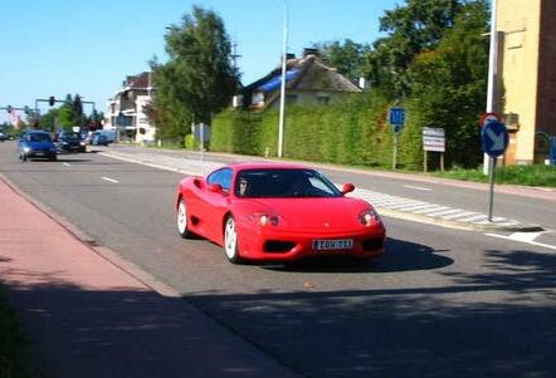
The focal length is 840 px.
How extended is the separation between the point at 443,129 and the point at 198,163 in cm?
1144

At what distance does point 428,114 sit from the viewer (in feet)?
126

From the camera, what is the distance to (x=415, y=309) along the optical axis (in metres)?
7.94

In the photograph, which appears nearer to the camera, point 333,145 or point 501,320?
point 501,320

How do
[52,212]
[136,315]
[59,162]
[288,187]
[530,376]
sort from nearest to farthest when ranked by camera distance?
[530,376] < [136,315] < [288,187] < [52,212] < [59,162]

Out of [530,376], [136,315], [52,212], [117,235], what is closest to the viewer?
[530,376]

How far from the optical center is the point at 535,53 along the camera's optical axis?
3883cm

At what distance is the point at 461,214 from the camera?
17.4 meters

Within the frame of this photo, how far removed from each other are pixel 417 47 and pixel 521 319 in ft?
188

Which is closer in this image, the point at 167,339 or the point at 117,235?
the point at 167,339

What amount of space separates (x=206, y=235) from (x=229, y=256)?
4.01ft

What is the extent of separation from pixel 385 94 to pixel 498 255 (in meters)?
31.9

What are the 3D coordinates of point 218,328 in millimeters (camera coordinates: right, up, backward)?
(-501, -1173, -7071)

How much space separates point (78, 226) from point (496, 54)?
77.9 ft

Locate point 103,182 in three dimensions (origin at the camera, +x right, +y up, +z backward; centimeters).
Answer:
(-529, 19, -2564)

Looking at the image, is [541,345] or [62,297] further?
[62,297]

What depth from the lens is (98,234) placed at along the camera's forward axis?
1338 cm

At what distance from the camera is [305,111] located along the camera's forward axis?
51.4 metres

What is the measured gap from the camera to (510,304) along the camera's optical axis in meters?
8.23

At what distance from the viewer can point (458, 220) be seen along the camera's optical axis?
15746mm

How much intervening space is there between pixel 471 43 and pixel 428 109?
6.11 metres

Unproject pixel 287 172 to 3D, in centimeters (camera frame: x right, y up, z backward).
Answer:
(13, 22, -1141)

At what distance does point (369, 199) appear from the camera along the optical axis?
2096 centimetres
